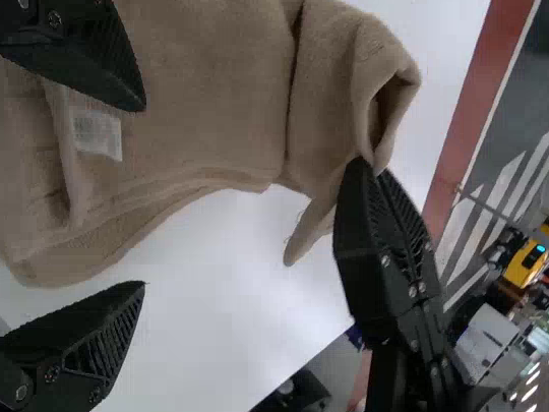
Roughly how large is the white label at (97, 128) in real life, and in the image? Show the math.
Actual span: about 2.7 cm
Edges: (97, 112), (97, 154)
Apparent span = 154 - 112 = 42 px
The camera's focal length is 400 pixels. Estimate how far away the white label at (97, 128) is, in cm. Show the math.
Depth = focal length * actual span / apparent span = 400 * 2.7 / 42 = 25.7 cm
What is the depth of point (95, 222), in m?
0.27
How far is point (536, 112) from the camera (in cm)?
406.4
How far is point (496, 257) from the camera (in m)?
7.09
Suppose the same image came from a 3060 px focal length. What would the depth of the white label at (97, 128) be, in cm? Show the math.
Depth = focal length * actual span / apparent span = 3060 * 2.7 / 42 = 196.7 cm
